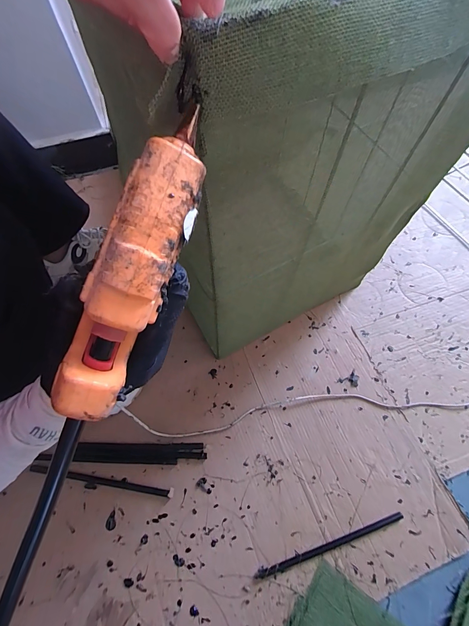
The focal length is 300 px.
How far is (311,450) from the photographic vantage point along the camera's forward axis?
584 millimetres

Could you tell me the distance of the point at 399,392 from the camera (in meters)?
0.629

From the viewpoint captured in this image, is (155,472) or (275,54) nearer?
(275,54)

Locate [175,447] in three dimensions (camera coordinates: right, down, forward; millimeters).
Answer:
(-114, 259, 580)

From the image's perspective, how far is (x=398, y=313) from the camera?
709 millimetres

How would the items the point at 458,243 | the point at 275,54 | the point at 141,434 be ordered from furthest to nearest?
the point at 458,243 > the point at 141,434 > the point at 275,54

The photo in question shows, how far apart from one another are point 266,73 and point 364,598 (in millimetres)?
706

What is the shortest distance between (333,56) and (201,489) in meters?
0.621

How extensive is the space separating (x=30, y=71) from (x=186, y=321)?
0.607 metres

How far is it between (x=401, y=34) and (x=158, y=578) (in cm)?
72.6

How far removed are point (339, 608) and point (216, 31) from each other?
718mm

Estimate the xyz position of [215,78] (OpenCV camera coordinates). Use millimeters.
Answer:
(-11, -127, 163)

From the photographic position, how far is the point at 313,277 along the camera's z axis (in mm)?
511

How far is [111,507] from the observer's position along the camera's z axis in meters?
0.545

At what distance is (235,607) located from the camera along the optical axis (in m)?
0.489

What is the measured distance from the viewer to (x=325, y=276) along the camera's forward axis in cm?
54.8

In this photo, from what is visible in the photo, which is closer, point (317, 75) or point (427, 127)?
point (317, 75)

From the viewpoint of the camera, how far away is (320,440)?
59.1 cm

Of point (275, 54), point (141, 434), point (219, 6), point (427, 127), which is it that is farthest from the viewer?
point (141, 434)

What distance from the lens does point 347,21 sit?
16.5cm

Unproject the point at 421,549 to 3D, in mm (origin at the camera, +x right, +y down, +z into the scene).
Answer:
(324, 409, 521)

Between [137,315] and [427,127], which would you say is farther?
[427,127]

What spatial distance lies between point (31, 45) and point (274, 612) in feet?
3.646
